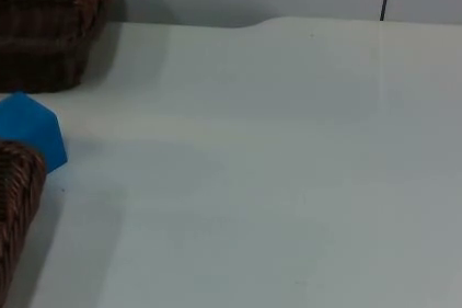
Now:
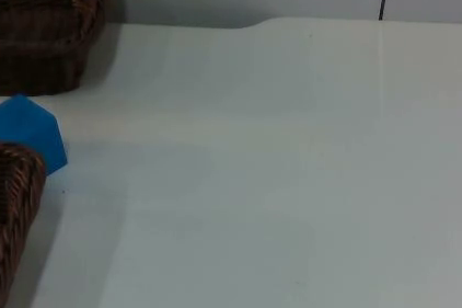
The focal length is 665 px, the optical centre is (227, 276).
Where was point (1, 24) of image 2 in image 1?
[2, 21]
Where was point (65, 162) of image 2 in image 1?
[65, 160]
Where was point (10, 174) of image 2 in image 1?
[10, 172]
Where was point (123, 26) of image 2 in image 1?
[123, 25]
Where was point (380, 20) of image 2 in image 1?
[381, 20]
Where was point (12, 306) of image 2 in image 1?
[11, 304]
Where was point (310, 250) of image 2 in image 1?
[310, 250]
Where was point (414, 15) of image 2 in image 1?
[415, 16]
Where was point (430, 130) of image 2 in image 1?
[431, 131]
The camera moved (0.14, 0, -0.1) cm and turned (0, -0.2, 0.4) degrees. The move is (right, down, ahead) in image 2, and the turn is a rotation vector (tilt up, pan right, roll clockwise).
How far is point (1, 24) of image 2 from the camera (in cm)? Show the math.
Match in image 1: (2, 21)
Lens distortion: small
Without the rotation = (2, 21) rotated by (0, 0.2, -0.4) degrees = (3, 23)
Disparity in x = 3 - 1 = 2 px, too small to triangulate
Depth by eye ≈ 69.8 cm
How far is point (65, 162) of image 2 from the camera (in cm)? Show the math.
Match in image 1: (65, 160)
Lens distortion: small
Without the rotation = (65, 160) rotated by (0, 0.2, -0.4) degrees = (67, 161)
Disparity in x = 67 - 65 = 2 px, too small to triangulate
Depth by eye ≈ 58.2 cm
